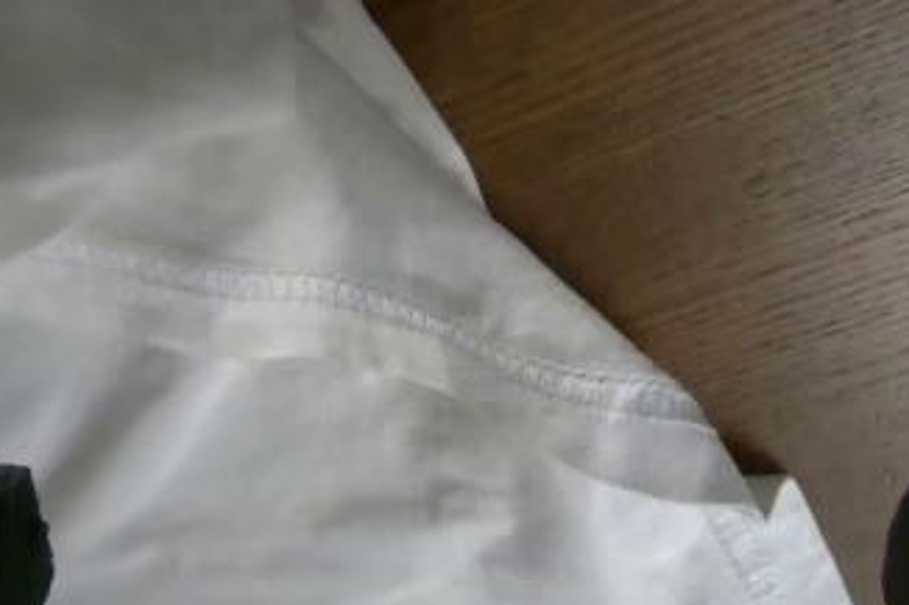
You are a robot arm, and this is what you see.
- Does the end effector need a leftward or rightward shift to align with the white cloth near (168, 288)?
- Left.
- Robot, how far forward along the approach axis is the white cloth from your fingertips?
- 0.075 meters.
